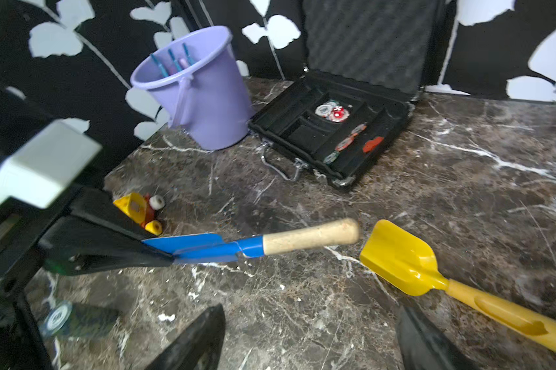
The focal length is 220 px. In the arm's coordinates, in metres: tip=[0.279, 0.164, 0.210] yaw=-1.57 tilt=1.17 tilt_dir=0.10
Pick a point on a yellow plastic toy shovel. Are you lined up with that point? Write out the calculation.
Yellow plastic toy shovel: pixel (397, 255)
Going straight down, the gripper lands at: (352, 357)
Error right in the picture: about 0.070 m
Error up in the picture: about 0.097 m
Picture right, in the arm's axes = (cos(yaw), sin(yaw)) = (cos(-1.57), sin(-1.57)) = (0.001, -1.000)
Picture up, in the arm's axes = (-sin(yaw), cos(yaw)) = (1.000, 0.001)
Move = error right * picture right + error up * picture up = 0.070 * (0.001, -1.000) + 0.097 * (1.000, 0.001) = (0.097, -0.070) m
New position = tip + move = (0.279, 0.164) + (0.097, -0.070) = (0.376, 0.094) m
Length of the move = sqrt(0.097^2 + (-0.070)^2) = 0.120 m
Lined up (within 0.02 m)? 0.120 >= 0.02, so no
